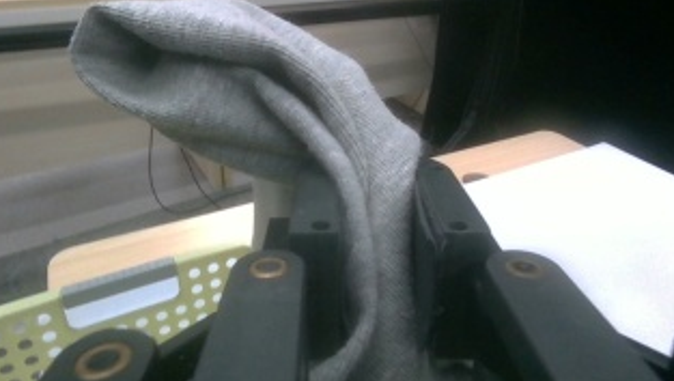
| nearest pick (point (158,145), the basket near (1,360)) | basket near (1,360) |
